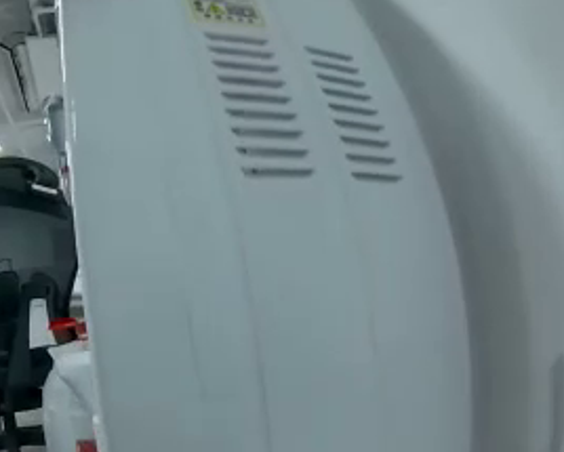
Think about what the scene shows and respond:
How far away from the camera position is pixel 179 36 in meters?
0.204

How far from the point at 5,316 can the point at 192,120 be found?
92.2 cm

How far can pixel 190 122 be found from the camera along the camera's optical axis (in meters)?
0.183

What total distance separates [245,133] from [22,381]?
0.888 m

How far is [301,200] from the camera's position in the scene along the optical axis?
0.670 feet

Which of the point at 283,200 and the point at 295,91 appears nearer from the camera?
the point at 283,200

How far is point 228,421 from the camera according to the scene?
137 mm

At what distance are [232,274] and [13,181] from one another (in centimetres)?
91.3

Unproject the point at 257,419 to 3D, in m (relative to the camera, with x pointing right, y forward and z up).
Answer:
(-0.006, 0.146, -0.096)

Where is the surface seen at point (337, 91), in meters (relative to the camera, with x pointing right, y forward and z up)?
(0.045, 0.258, 0.101)

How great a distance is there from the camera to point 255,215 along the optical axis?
0.184 meters

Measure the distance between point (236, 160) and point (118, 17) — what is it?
0.123 m

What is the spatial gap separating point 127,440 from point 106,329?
5.5cm

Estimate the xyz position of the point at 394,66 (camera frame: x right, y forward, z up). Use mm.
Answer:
(109, 311, 146)

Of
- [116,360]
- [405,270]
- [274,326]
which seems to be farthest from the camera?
[405,270]

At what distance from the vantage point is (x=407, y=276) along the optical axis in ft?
0.758

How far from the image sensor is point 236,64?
0.718ft

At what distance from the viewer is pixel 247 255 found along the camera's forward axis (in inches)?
6.77

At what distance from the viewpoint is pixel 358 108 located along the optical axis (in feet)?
0.861

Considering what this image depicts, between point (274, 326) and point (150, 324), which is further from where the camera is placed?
point (274, 326)

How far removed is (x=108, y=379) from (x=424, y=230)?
9.34 inches

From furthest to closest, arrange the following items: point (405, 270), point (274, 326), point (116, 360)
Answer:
1. point (405, 270)
2. point (274, 326)
3. point (116, 360)

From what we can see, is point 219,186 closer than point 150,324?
No
